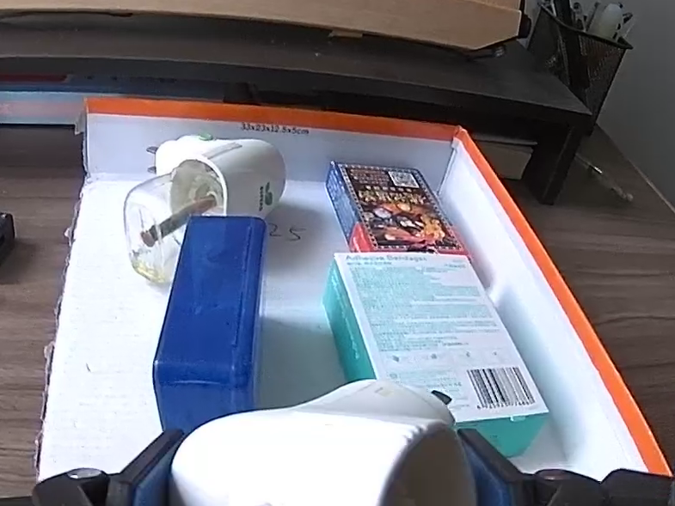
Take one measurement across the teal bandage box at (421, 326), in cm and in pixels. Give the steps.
Physical size ≈ 10.1 cm
Edges: (327, 281), (533, 379)
Size in the image = sqrt((533 - 327)^2 + (379 - 281)^2) = 228 px
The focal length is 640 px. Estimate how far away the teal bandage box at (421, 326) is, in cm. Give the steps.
Depth = focal length * physical size / size in the image = 640 * 10.1 / 228 = 28.4 cm
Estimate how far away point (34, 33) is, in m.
0.327
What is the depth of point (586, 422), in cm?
25.7
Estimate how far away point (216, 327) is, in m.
0.206
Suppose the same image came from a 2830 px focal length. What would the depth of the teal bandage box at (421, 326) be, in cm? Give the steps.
Depth = focal length * physical size / size in the image = 2830 * 10.1 / 228 = 125.4 cm
